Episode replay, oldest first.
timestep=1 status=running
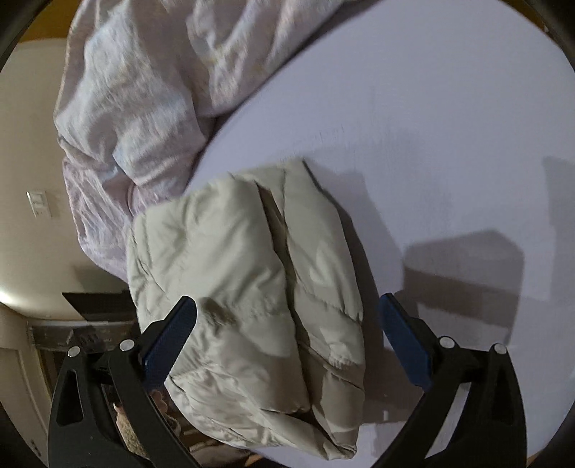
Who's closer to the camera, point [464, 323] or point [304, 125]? Point [464, 323].
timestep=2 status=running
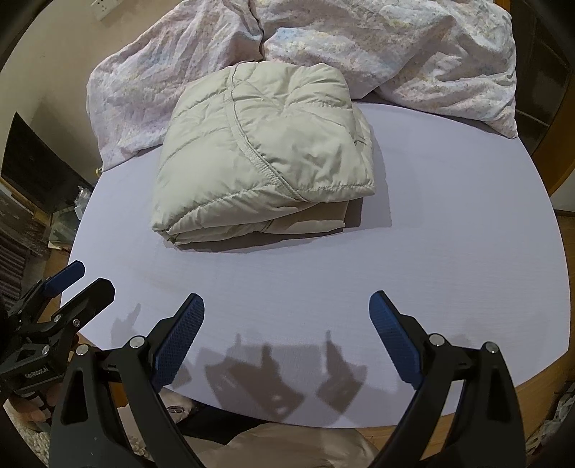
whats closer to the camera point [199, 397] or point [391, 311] Point [391, 311].
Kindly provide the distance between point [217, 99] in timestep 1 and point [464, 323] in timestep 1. Approximately 347 mm.
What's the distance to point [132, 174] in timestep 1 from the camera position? Approximately 332 mm.
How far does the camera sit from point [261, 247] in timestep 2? Approximately 279 mm.
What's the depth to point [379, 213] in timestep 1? Approximately 138 mm.
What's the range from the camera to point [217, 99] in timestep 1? Approximately 248 mm.
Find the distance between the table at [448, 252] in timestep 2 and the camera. Approximately 225 mm.
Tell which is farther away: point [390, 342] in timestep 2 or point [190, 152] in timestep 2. Point [190, 152] in timestep 2.
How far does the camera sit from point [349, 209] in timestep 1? Approximately 154 mm.
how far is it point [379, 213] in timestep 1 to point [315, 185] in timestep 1 Approximately 60 mm.
